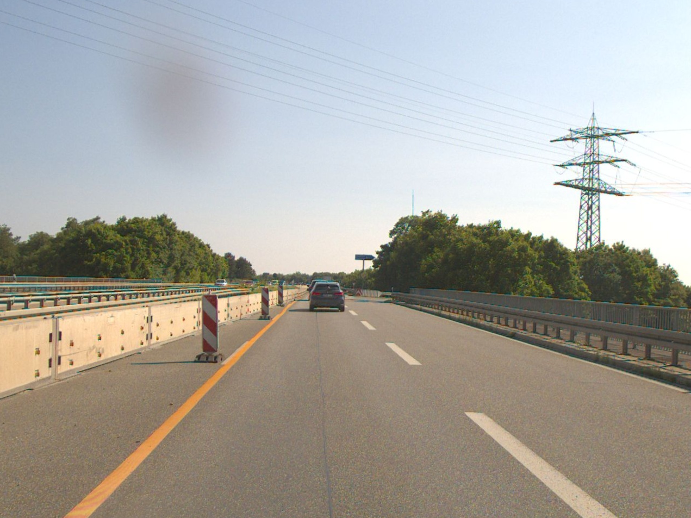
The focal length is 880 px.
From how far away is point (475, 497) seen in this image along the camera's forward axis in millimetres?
6302

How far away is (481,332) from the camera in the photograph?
1083 inches

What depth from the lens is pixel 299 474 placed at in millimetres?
6867

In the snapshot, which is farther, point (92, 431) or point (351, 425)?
point (351, 425)

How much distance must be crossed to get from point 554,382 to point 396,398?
12.3 feet

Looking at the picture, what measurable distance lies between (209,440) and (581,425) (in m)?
4.16

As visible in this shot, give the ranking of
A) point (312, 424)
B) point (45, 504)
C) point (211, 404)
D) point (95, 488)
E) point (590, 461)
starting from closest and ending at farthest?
point (45, 504)
point (95, 488)
point (590, 461)
point (312, 424)
point (211, 404)

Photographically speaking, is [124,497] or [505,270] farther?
[505,270]

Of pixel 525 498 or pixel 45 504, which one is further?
pixel 525 498

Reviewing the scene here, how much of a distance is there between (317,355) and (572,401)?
7.22 m

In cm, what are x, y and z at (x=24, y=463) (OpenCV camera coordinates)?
(-261, 158, 708)

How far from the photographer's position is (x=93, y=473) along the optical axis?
680 cm

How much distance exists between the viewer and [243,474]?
6816 millimetres

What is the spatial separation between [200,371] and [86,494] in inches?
324

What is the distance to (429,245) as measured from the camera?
78576mm

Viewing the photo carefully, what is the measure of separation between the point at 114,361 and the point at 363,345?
23.5ft

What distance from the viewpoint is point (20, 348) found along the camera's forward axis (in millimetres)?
11160

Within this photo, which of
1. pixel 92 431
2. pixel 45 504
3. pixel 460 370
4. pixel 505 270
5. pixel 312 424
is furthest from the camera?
pixel 505 270

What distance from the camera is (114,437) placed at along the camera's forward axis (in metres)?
8.23

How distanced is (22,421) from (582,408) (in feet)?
21.9

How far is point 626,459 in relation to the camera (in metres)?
7.84

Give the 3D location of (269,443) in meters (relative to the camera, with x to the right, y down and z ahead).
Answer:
(-0.70, 1.64, 8.14)

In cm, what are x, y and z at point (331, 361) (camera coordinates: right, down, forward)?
(-25, 184, 1660)
